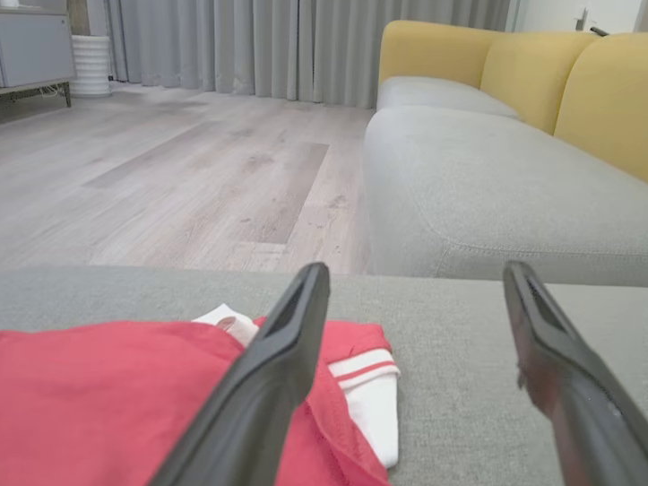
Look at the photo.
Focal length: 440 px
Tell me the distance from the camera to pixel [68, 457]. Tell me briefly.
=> About 157 mm.
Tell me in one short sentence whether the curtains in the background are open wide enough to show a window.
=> No, the curtains are drawn closed.
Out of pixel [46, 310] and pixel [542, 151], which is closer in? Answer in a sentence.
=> The nearer one is pixel [46, 310].
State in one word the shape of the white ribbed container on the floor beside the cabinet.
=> Cylindrical
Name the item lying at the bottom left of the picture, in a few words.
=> A red and white garment
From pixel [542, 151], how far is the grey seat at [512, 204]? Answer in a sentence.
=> I'd say 418 mm.
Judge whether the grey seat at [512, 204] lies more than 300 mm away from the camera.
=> Yep
